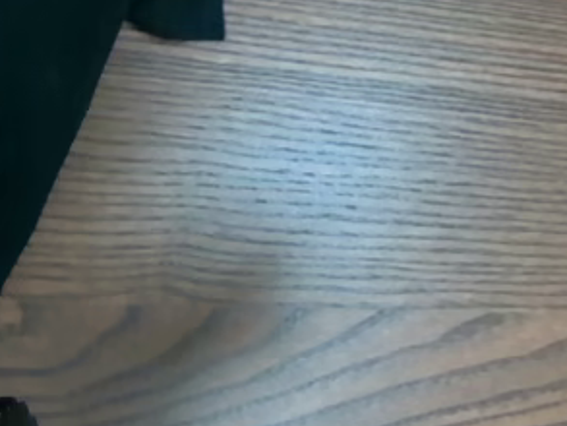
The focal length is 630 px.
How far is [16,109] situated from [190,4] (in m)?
0.068

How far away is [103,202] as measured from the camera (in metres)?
0.231

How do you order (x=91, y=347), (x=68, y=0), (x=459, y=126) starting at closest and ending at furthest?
(x=68, y=0) → (x=91, y=347) → (x=459, y=126)

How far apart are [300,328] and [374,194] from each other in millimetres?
60

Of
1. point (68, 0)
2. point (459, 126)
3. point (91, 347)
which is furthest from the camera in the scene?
point (459, 126)

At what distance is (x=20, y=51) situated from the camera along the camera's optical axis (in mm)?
213

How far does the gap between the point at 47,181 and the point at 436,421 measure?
17.7 centimetres

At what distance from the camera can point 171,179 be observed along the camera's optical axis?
9.22 inches

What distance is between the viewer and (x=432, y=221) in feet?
0.828

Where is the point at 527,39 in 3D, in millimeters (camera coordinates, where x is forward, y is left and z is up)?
(256, -103, 73)

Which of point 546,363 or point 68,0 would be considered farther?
point 546,363

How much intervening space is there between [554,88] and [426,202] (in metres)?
0.076

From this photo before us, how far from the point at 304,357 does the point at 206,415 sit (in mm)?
43

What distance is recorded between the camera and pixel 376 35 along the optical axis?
0.245 metres

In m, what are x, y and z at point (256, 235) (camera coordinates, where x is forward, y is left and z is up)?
(0.241, 0.010, -0.008)

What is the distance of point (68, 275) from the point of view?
23.0cm

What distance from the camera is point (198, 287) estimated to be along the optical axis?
9.37 inches

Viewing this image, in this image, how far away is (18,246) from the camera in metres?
0.223

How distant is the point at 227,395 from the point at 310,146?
0.100 metres

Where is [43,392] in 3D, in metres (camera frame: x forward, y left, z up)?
(0.230, 0.084, -0.064)

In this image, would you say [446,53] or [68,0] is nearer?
[68,0]

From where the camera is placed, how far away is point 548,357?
10.43 inches

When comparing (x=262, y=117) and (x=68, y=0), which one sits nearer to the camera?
(x=68, y=0)
